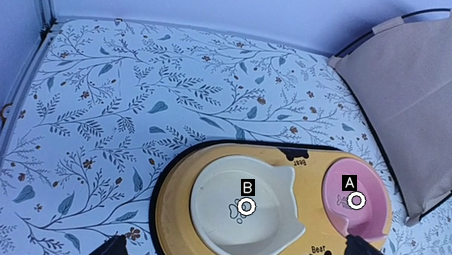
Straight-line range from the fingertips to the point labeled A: 0.325 metres.
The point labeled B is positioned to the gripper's right.
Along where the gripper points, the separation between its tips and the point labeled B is 0.163 metres.
